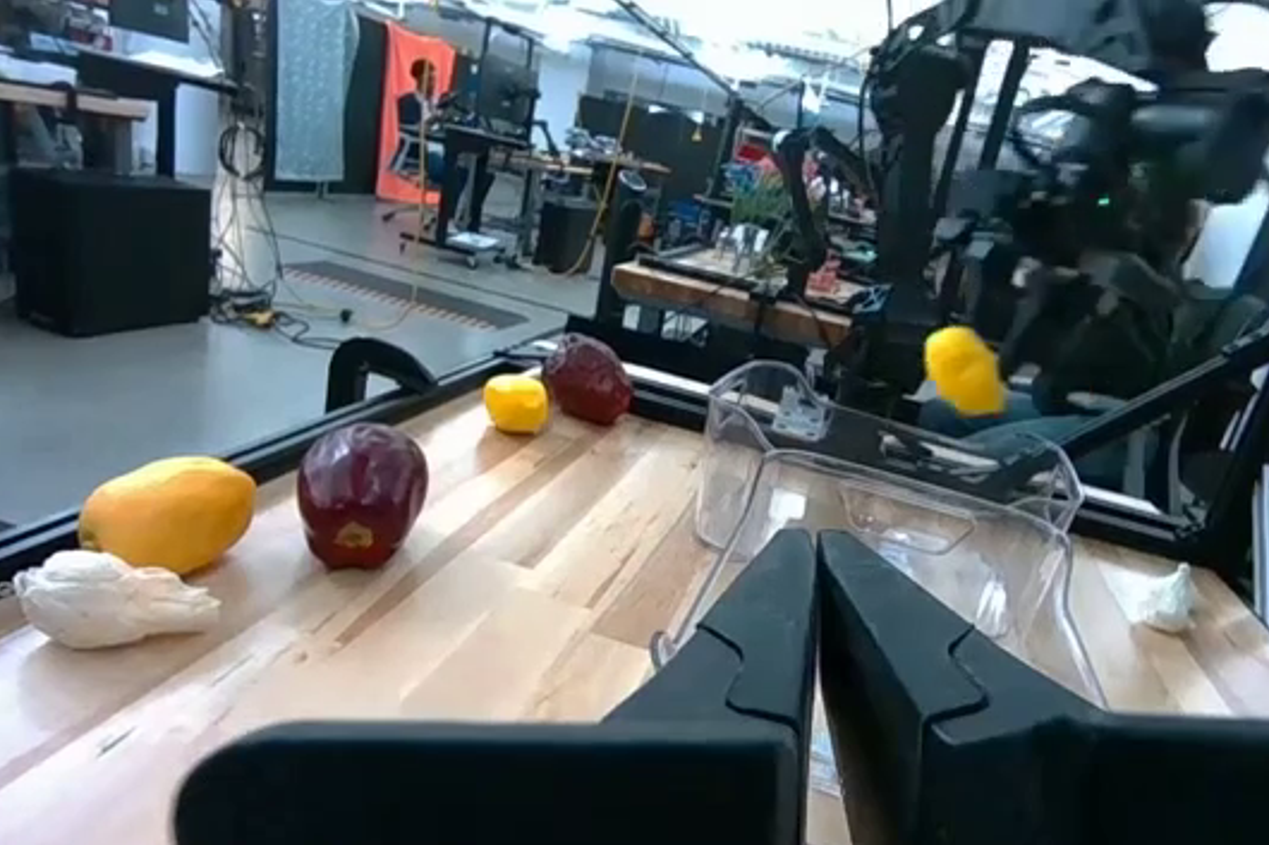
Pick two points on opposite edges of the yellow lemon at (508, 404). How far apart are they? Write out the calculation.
Actual size ≈ 4.8 cm
Opposite edges: (487, 404), (547, 404)
Apparent size = 547 - 487 = 60 px
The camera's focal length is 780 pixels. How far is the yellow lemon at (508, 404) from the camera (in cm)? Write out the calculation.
Distance from the camera = focal length · actual size / apparent size = 780 · 4.8 / 60 = 62.4 cm
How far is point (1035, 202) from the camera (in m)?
0.511
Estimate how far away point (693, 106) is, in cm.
449.8
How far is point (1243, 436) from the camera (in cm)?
71.2
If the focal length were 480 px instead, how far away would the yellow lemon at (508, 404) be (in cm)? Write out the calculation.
Distance from the camera = focal length · actual size / apparent size = 480 · 4.8 / 60 = 38.4 cm
